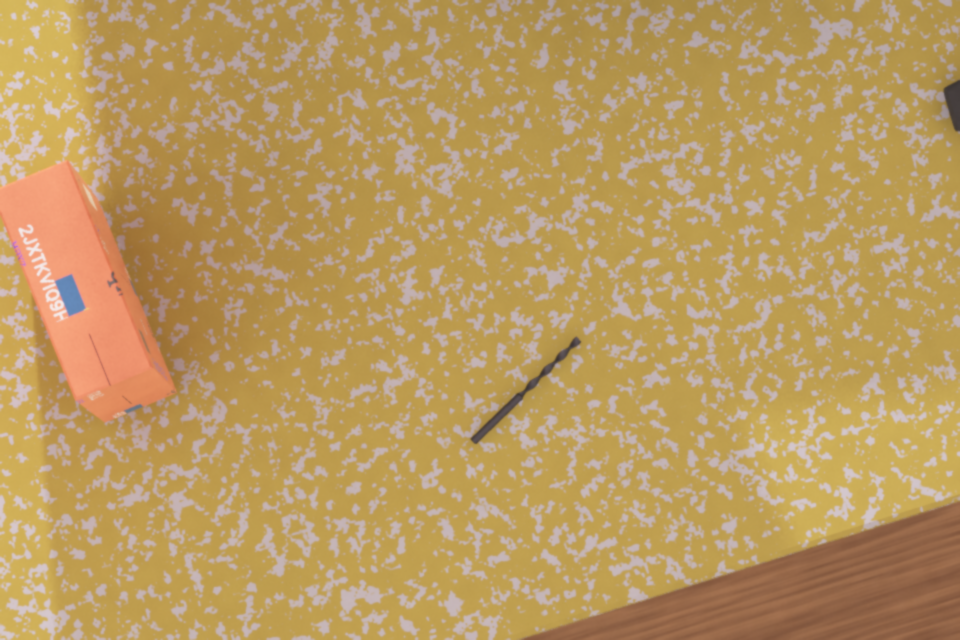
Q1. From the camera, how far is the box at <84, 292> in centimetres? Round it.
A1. ~103 cm

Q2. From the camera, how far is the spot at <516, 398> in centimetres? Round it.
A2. ~111 cm

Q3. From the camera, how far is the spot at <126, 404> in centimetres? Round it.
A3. ~108 cm

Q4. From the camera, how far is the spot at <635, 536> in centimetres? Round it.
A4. ~110 cm

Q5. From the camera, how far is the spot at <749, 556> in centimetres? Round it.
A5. ~110 cm

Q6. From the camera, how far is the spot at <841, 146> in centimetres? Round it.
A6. ~112 cm

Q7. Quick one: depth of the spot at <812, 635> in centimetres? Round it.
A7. ~201 cm

